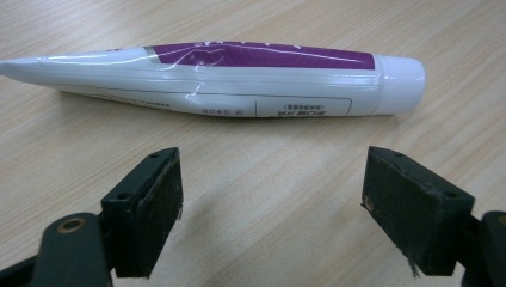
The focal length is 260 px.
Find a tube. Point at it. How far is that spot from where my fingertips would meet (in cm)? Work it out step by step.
Where the fingertips would meet: pixel (275, 160), depth ≈ 11.4 cm
Tube: pixel (226, 79), depth ≈ 12.2 cm
Ahead = object depth - fingertip depth = 12.2 - 11.4 = 0.8 cm
Right of the fingertips ≈ -2.2 cm
Down from the fingertips ≈ -3.8 cm
Distance = sqrt(ahead^2 + right^2 + down^2) = sqrt(0.8^2 + (-2.2)^2 + (-3.8)^2) = 4.5 cm
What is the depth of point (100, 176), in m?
0.127
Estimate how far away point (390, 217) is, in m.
0.081
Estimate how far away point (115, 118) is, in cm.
14.3
